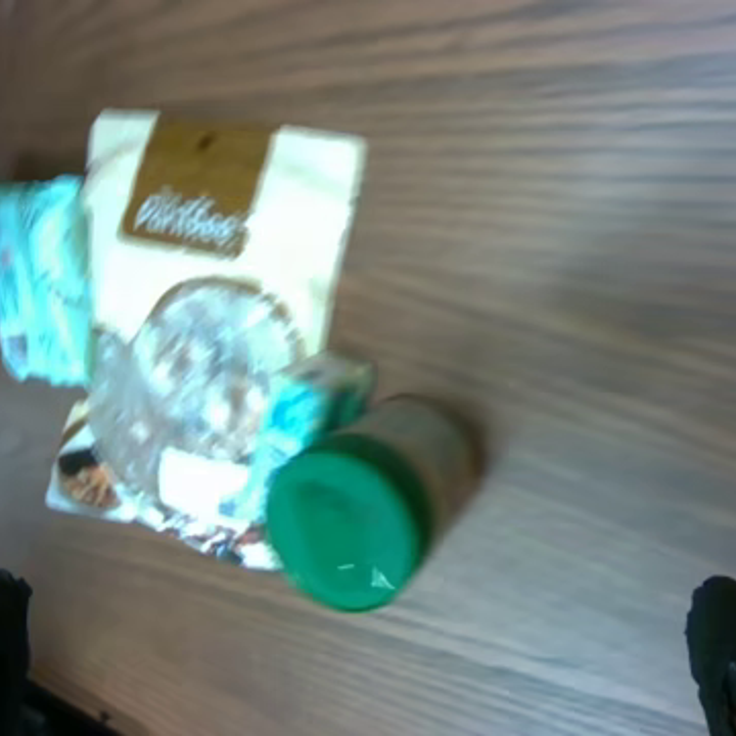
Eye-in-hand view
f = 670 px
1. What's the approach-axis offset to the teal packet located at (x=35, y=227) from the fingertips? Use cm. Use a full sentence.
Counting only the direction the gripper points, the teal packet located at (x=35, y=227) is ahead of the jaw tips by 29.0 cm.
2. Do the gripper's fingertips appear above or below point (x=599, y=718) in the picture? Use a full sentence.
The gripper's fingertips appear above point (x=599, y=718) in the picture.
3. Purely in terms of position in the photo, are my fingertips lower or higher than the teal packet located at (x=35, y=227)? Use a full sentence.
The fingertips are lower in the photo.
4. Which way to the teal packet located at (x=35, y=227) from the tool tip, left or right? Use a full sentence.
With the gripper as reference, the teal packet located at (x=35, y=227) sits to the left.
